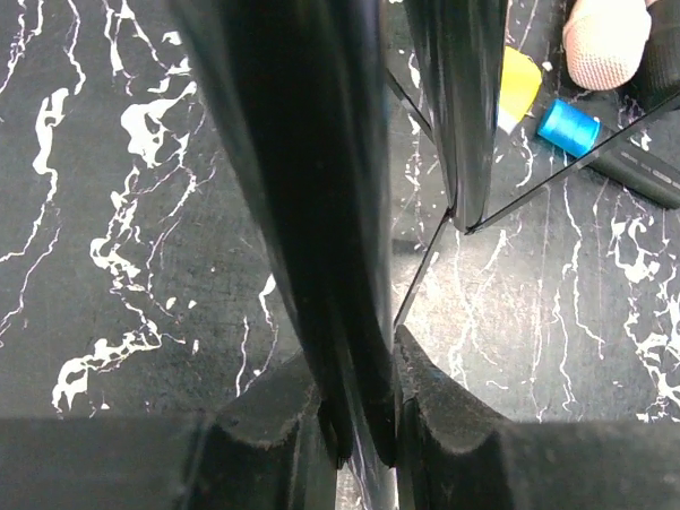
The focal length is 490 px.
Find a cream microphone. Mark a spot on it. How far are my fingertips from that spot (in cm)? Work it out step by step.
Where the fingertips would meet: pixel (365, 334), depth ≈ 14.9 cm
Cream microphone: pixel (607, 25), depth ≈ 28.7 cm
Ahead = object depth - fingertip depth = 28.7 - 14.9 = 13.8 cm
Right of the fingertips ≈ 14.1 cm
Down from the fingertips ≈ -16.6 cm
Distance = √(ahead² + right² + down²) = √(13.8² + 14.1² + (-16.6)²) = 25.8 cm
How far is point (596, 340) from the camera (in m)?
0.303
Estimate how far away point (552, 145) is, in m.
0.317
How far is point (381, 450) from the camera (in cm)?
9.7
